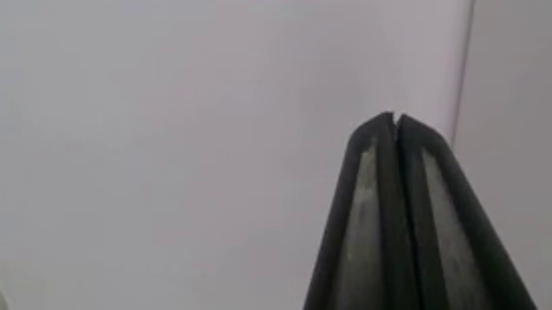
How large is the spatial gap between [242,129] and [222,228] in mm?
161

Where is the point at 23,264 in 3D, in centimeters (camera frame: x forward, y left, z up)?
(87.7, 32.1, -14.1)

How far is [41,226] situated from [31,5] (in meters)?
0.300

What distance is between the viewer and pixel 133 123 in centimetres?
73.6

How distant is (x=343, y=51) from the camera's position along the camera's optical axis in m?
0.677

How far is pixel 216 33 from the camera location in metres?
0.667

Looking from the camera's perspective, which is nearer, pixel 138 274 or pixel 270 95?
pixel 270 95

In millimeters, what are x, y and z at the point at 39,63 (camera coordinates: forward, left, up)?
(688, 235, 91)

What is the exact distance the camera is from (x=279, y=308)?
0.946 metres

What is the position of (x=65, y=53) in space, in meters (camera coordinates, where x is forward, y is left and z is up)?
(0.680, 0.207, 0.100)

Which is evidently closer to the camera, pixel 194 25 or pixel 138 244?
pixel 194 25

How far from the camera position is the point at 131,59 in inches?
26.95

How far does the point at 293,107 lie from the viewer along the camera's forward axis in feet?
2.367

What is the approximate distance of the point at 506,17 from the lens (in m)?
0.547

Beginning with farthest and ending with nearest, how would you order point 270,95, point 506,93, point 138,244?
1. point 138,244
2. point 270,95
3. point 506,93

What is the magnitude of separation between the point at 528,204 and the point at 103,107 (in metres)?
0.445

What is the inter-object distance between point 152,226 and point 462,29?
1.452 feet

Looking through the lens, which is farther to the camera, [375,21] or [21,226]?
[21,226]

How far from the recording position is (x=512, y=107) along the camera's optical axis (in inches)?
21.44

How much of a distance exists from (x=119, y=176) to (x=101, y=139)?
54 millimetres

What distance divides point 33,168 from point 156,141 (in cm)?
14.5

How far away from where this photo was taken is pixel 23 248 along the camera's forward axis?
0.858 m

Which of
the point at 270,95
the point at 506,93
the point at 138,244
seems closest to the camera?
the point at 506,93
